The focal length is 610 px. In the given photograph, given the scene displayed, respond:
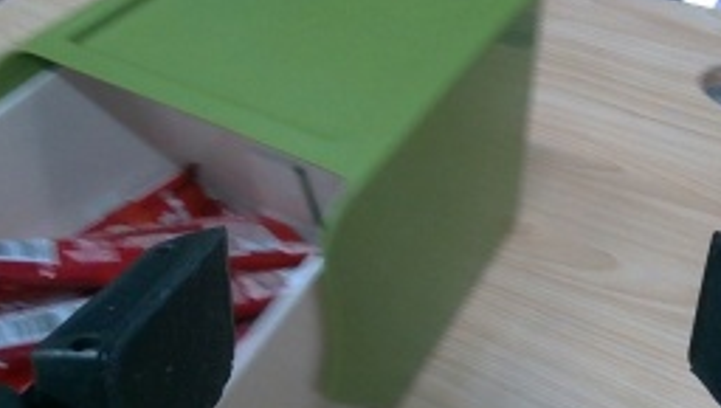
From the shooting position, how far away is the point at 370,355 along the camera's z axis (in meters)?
0.196

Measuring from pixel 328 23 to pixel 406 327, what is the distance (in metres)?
0.109

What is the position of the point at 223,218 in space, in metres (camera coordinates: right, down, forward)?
(-0.054, 0.006, 0.248)

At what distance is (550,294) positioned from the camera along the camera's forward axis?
273mm

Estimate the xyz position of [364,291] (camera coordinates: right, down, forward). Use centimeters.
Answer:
(0.2, 2.5, 17.3)

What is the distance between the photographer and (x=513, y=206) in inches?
11.47

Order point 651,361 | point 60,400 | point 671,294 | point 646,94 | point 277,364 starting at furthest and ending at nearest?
point 646,94 → point 671,294 → point 651,361 → point 277,364 → point 60,400

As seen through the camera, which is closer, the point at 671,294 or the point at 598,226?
the point at 671,294

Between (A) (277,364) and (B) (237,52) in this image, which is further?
(B) (237,52)

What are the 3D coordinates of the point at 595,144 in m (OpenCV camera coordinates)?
(0.132, -0.033, 0.337)

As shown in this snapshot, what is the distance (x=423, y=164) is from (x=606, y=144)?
199mm

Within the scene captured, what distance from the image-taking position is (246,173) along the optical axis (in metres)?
0.254

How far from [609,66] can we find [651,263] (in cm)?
16.0

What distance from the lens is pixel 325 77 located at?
0.616 feet

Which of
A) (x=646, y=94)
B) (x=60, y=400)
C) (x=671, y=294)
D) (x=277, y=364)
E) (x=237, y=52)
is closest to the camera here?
(x=60, y=400)

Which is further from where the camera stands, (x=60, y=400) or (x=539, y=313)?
(x=539, y=313)

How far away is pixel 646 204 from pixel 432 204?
6.44 inches

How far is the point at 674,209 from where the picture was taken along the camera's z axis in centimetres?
29.8

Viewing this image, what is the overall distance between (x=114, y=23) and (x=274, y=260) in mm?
100

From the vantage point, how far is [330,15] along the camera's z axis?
0.214 m

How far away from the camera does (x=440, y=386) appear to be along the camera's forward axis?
247mm

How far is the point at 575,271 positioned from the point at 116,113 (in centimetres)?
20.8

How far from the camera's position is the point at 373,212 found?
16.0cm
